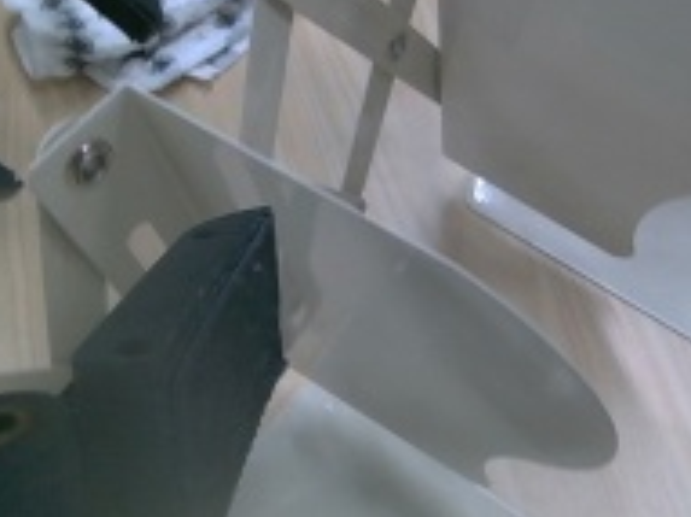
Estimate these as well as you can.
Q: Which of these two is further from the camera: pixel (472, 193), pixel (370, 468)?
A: Pixel (472, 193).
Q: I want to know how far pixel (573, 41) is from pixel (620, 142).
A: 3 cm.
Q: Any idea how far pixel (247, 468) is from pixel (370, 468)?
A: 4 cm.
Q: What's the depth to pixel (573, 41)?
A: 19 cm.
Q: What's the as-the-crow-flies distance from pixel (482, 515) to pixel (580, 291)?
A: 8 cm.
